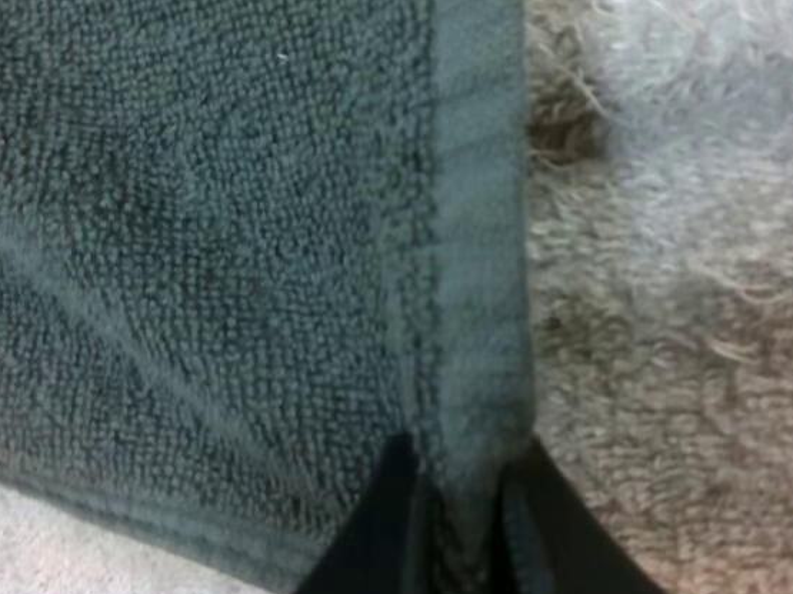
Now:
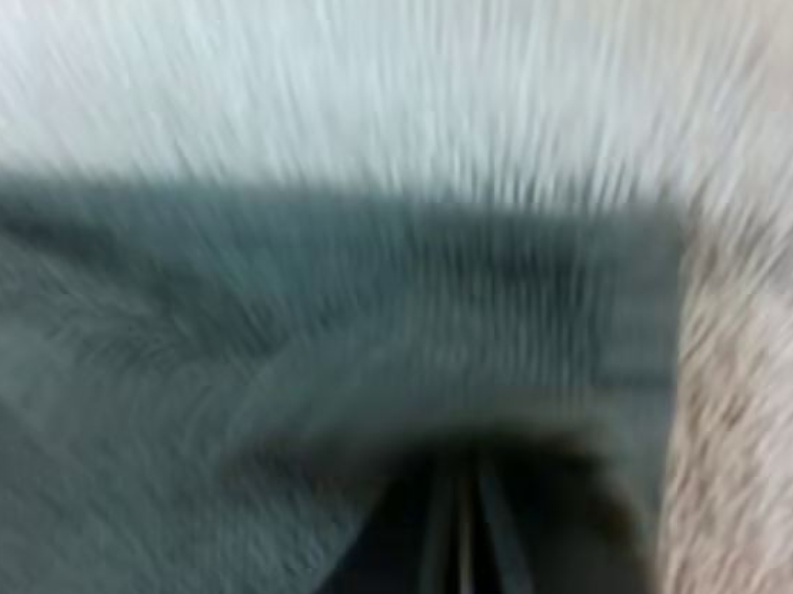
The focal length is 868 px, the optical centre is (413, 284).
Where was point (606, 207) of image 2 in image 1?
out of view
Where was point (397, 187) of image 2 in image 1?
out of view
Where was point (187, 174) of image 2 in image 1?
out of view
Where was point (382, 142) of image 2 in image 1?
out of view
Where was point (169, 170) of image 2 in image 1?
out of view
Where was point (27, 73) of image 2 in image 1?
out of view
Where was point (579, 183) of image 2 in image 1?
out of view
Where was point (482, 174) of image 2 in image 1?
out of view
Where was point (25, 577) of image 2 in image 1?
out of view
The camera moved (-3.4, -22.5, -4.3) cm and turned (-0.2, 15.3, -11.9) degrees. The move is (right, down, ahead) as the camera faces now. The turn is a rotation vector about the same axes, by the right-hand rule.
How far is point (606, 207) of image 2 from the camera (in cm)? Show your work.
Match in image 1: out of view, so can't triangulate
Depth by eye ≈ 12.4 cm
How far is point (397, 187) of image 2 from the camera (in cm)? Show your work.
Match in image 1: out of view, so can't triangulate
Depth by eye ≈ 13.1 cm
